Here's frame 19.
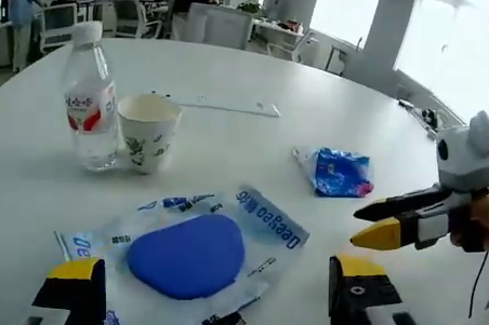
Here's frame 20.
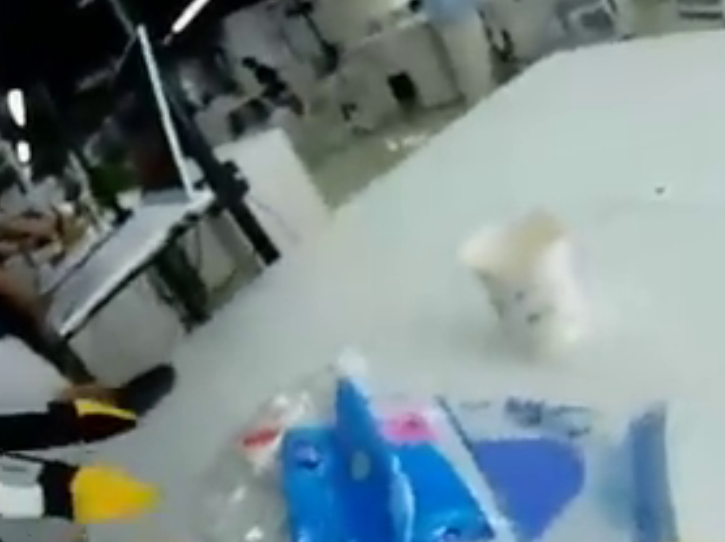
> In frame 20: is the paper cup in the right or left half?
right
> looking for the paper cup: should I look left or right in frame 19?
left
